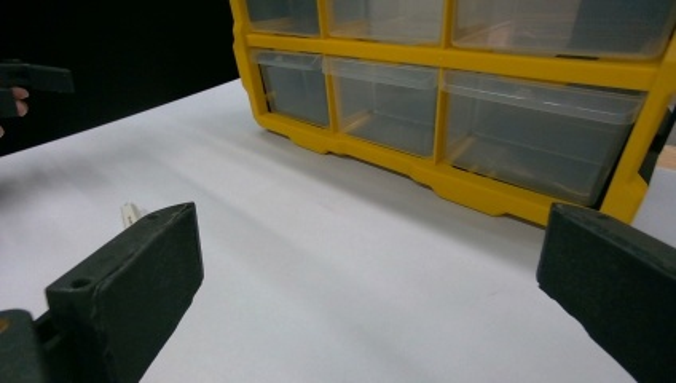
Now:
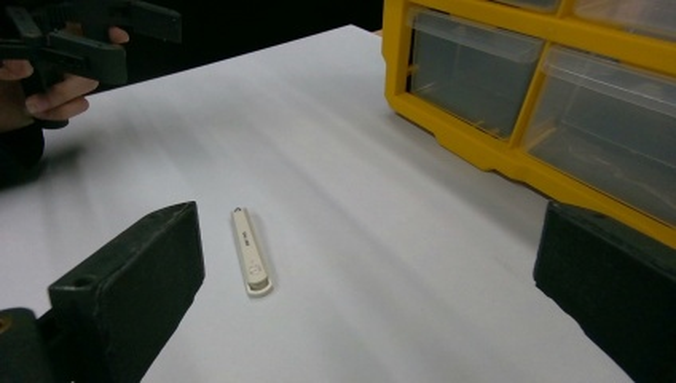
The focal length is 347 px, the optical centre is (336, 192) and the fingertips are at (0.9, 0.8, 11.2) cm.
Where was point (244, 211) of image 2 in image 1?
[131, 205]
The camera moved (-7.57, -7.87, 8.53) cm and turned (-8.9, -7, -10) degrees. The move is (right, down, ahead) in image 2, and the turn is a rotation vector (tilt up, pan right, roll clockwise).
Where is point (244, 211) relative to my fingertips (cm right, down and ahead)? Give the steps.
Same point in image 1: (131, 205)
Lens distortion: small
With the camera's turn undone = (131, 205) rotated by (8.9, 7, 10) degrees = (188, 121)
Parallax in y = 121 - 211 = -90 px
Pixels from centre = 121 - 192 = -71 px
Depth = (focal length × move down - pixels from centre × move ahead) / parallax = (347 × (-7.87) - (-71) × 8.53) / (-90) = (-2730.89 - (-605.63)) / (-90) = -2125.26 / (-90) = 23.6 cm
Right of the camera = (x - centre x) × depth / focal length = (244 - 336) × 23.6 / 347 = -6.3 cm
Down from the camera = (y - centre y) × depth / focal length = (211 - 192) × 23.6 / 347 = 1.3 cm
From the fingertips = (right, down, depth) - fingertips = (-6.3, 1.3, 23.6) - (0.9, 0.8, 11.2) = (-7.2, 0.5, 12.4) cm
Between the fingers? no
